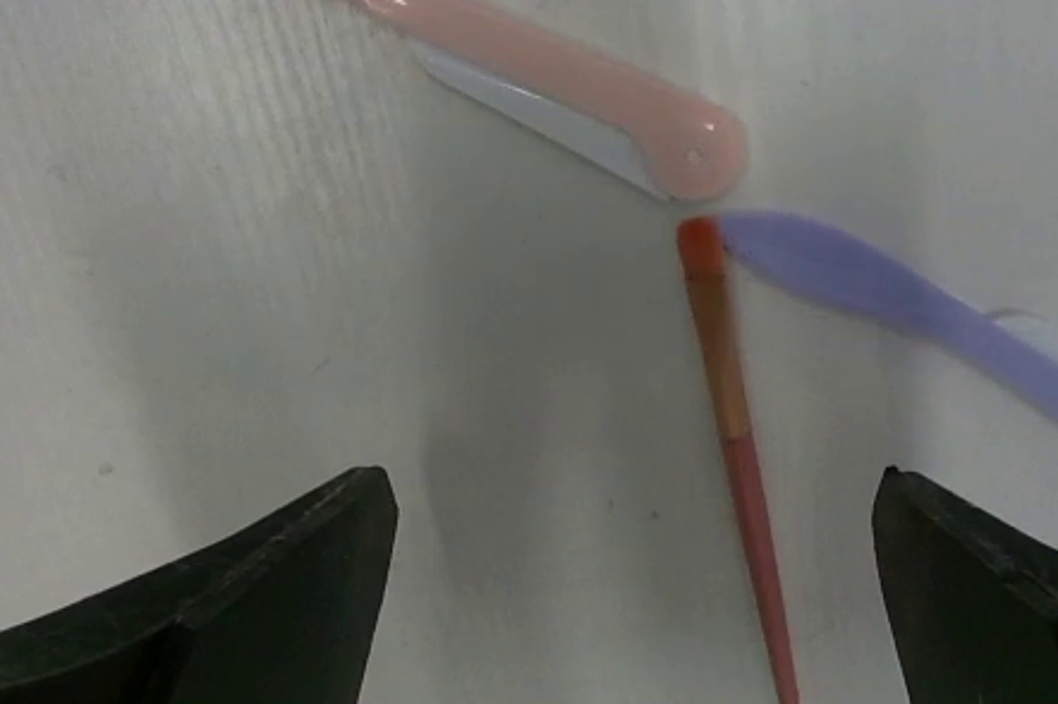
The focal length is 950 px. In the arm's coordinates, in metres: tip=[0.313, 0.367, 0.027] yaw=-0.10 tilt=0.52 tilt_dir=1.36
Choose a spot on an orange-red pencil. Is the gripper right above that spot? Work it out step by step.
Orange-red pencil: at (702, 257)
Going straight down, the gripper lands at: (623, 435)
Offset right in the image ≈ 0.014 m
Offset up in the image ≈ 0.033 m
Image right, in the arm's axes = (cos(yaw), sin(yaw)) = (cos(-0.10), sin(-0.10)) = (0.995, -0.100)
Image up, in the arm's axes = (-sin(yaw), cos(yaw)) = (0.100, 0.995)
Move = offset right × image right + offset up × image up = 0.014 × (0.995, -0.100) + 0.033 × (0.100, 0.995) = (0.017, 0.031) m
New position = tip + move = (0.313, 0.367) + (0.017, 0.031) = (0.330, 0.398) m
Distance to move = √(0.017² + 0.031²) = 0.035 m
Lined up (within 0.02 m)? 0.035 ≥ 0.02, so no
